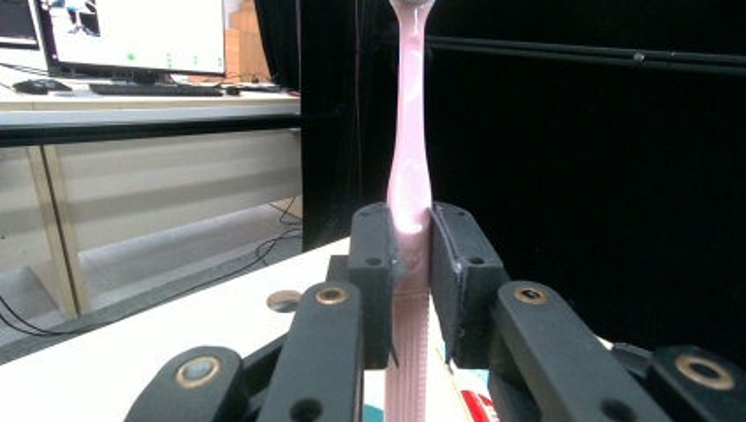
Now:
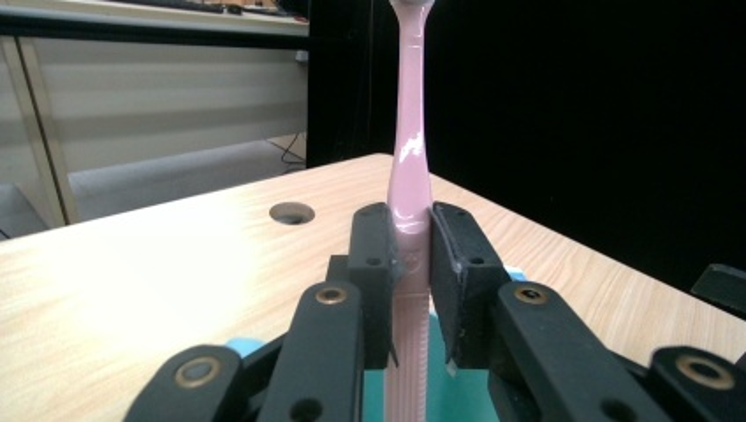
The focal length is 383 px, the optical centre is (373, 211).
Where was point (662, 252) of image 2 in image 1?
[644, 296]
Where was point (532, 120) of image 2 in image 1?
[510, 178]
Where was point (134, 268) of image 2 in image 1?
[154, 365]
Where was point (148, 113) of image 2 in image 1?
[154, 190]
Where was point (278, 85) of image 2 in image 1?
[275, 154]
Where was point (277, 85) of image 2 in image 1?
[273, 154]
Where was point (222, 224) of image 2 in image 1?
[226, 315]
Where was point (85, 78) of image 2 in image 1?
[97, 164]
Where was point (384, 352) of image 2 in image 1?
on the gripper
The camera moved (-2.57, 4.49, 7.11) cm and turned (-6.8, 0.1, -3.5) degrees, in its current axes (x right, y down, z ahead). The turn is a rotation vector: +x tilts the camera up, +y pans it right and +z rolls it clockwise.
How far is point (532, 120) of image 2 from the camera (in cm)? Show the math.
Match in image 1: (510, 178)
Lens distortion: small
Without the rotation = (510, 178) rotated by (6.8, -0.1, 3.5) degrees = (515, 140)
Shift in y = 140 - 120 = 20 px
Pixels from centre = 140 - 211 = -71 px
Depth = (focal length · move down - pixels from centre · move ahead) / shift = (383 · 4.49 - (-71) · 7.11) / 20 = (1719.67 - (-504.81)) / 20 = 2224.48 / 20 = 111.2 cm
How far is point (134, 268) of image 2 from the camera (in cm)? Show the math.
Match in image 1: (154, 365)
Lens distortion: small
Without the rotation = (154, 365) rotated by (6.8, -0.1, 3.5) degrees = (154, 302)
Shift in y = 302 - 268 = 34 px
Pixels from centre = 302 - 211 = 91 px
Depth = (focal length · move down - pixels from centre · move ahead) / shift = (383 · 4.49 - 91 · 7.11) / 34 = (1719.67 - 647.01) / 34 = 1072.66 / 34 = 31.5 cm
